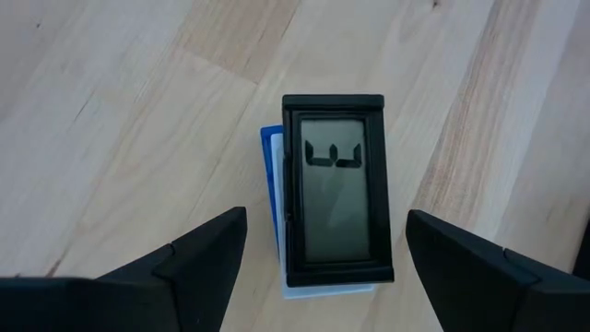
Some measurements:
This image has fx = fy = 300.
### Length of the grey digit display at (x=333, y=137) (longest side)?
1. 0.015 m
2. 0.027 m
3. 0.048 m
3. 0.048 m

